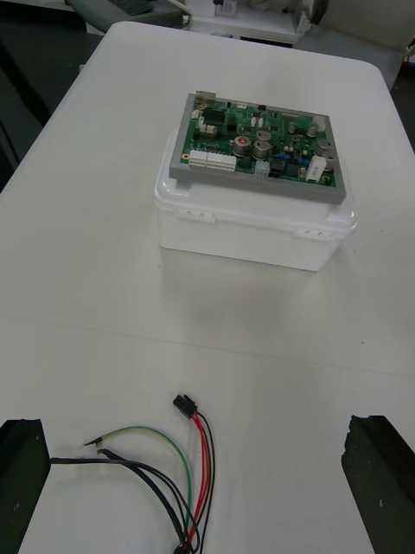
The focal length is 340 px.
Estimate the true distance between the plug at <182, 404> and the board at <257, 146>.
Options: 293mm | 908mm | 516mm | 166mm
293mm

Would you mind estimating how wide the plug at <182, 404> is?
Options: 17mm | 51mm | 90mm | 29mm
17mm

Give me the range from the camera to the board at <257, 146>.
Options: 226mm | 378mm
378mm

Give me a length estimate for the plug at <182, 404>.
25mm

